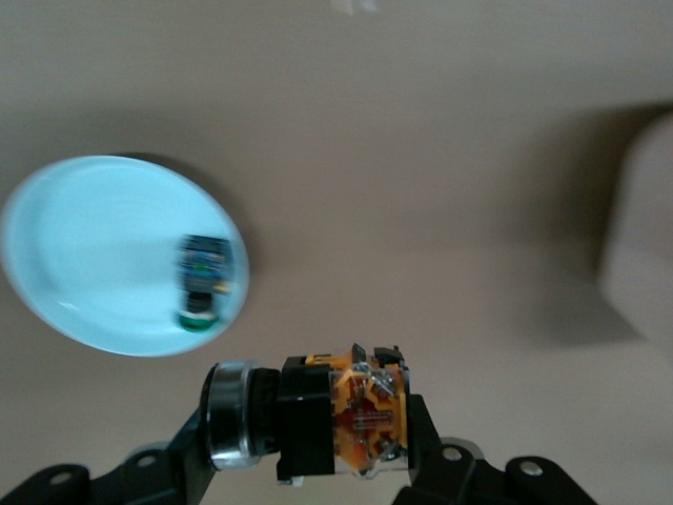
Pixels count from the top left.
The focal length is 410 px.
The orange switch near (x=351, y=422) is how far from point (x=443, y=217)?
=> Roughly 10.6 inches
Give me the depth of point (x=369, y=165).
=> Roughly 13.3 inches
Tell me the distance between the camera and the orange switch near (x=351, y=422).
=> Roughly 5.0 inches
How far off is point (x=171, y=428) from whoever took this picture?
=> Roughly 17.6 inches
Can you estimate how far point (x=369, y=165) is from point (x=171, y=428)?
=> Roughly 14.0 inches
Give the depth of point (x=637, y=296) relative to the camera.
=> Roughly 13.1 inches
